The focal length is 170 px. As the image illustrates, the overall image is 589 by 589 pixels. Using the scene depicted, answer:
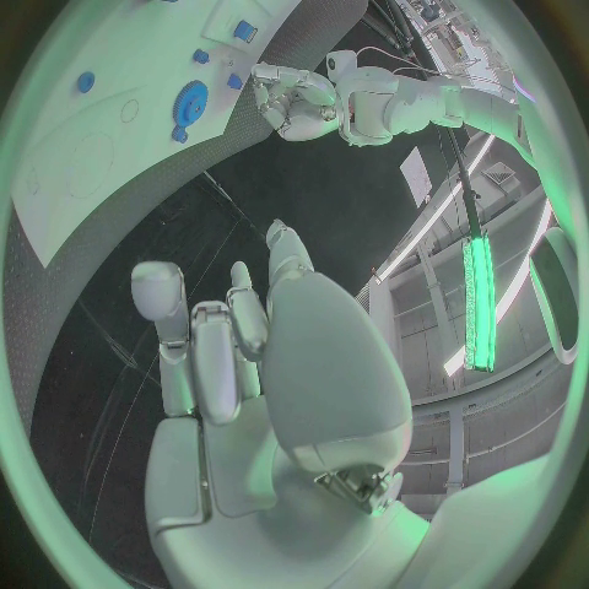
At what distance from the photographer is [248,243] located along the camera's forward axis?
3.129 feet

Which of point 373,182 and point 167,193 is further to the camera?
point 373,182

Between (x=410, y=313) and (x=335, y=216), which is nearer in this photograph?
(x=335, y=216)

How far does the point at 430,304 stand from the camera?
2208 mm

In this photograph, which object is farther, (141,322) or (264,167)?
(264,167)

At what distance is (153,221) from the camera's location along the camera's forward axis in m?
0.58

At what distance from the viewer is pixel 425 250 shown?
83.98 inches

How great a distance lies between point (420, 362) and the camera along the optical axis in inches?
84.21

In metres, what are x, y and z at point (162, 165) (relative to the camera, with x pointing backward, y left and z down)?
(-0.199, 0.216, -0.176)

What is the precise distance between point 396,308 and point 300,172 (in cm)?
269.5

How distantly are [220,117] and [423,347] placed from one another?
3.22 metres

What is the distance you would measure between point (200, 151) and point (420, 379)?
10.593 ft

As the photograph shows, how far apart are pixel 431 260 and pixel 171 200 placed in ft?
11.74

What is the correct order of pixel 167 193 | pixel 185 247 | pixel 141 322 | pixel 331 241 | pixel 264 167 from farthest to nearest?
pixel 331 241 → pixel 264 167 → pixel 185 247 → pixel 141 322 → pixel 167 193

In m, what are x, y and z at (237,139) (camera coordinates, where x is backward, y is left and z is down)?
(-0.394, 0.154, -0.366)

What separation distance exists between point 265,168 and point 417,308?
2850mm

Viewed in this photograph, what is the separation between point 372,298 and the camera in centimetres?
213.4

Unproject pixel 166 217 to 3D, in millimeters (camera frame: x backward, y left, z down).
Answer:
(-625, 585, -289)

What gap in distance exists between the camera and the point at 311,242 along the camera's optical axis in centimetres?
107.0

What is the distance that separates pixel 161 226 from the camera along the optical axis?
608 millimetres

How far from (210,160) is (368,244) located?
3.461 feet

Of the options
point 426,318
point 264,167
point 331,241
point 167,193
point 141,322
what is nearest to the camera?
point 167,193

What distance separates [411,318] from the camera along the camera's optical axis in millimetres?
2429
